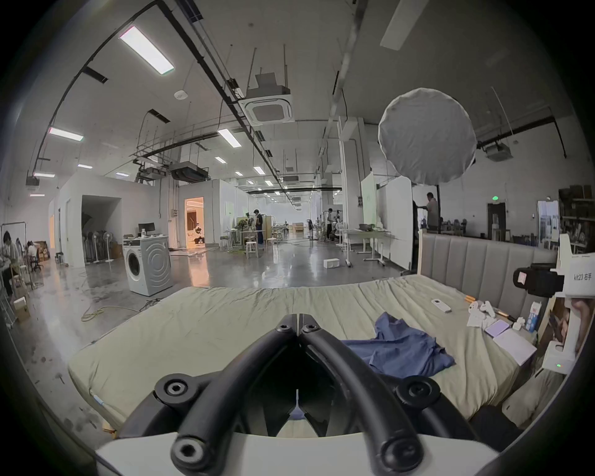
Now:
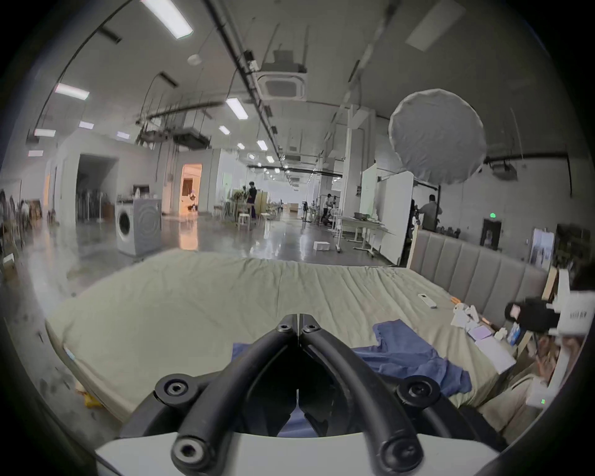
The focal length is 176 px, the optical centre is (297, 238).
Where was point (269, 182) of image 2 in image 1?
[271, 206]
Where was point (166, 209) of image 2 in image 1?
[174, 245]
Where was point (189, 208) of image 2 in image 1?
[196, 241]
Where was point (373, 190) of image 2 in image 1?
[374, 198]
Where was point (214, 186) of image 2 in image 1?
[218, 217]
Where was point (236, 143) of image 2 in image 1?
[233, 171]
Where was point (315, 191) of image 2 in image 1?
[318, 208]
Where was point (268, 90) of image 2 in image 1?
[256, 116]
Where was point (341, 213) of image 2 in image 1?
[347, 226]
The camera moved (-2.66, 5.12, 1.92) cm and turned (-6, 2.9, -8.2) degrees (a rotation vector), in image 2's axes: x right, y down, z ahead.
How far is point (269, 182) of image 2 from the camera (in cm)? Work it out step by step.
Match in image 1: (271, 206)
Lens distortion: small
Without the rotation = (271, 206) rotated by (6, -2.9, 8.2) degrees = (267, 182)
Disparity in x = 267 − 269 = -2 px, too small to triangulate
Depth ≈ 772.7 cm
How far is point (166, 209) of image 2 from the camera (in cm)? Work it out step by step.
Match in image 1: (174, 245)
Lens distortion: too large to triangulate
Depth ≈ 626.9 cm
